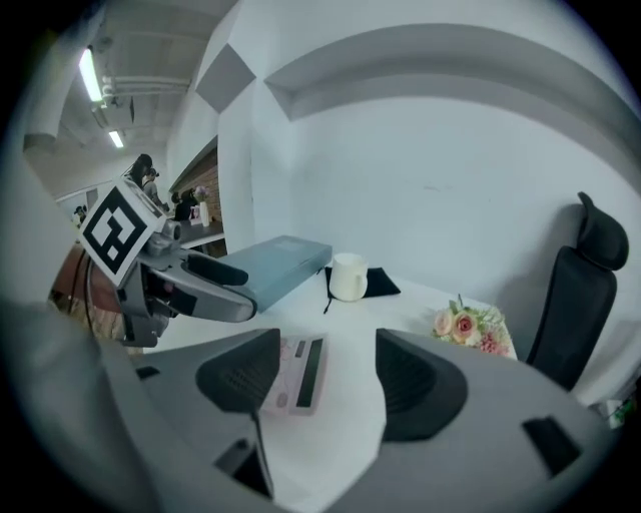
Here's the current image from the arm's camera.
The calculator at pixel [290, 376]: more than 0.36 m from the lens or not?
no
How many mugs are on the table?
There is one mug on the table.
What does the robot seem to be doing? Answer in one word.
Grasping
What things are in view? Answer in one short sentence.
There is a table with a mug, a calculator, a blue-grey box, a black item and flowers, plus a black chair and gripper parts.
